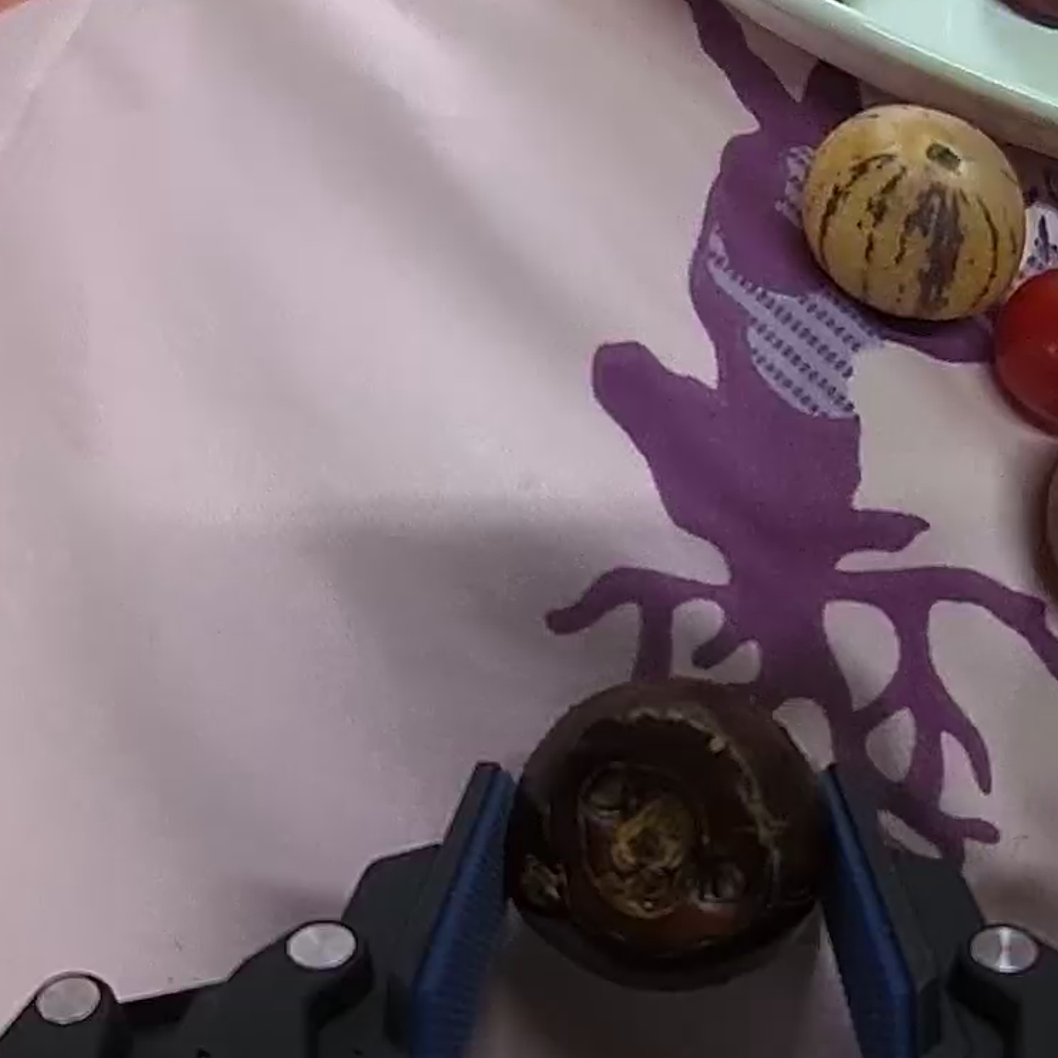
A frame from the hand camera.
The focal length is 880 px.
1. If I flick the striped melon-like fruit at column 913, row 213 sideways toward whichever left-or-right border of the image is farthest, does it go left or right?
left
2. If the robot visits the striped melon-like fruit at column 913, row 213 first and then the dark brown round fruit at column 668, row 834, which way does it travel between them, right or left?
left
3. If y counts upward from the bottom of the image, does max(y of the dark brown round fruit at column 668, row 834, y of the striped melon-like fruit at column 913, row 213) equal the y of the dark brown round fruit at column 668, row 834?
no
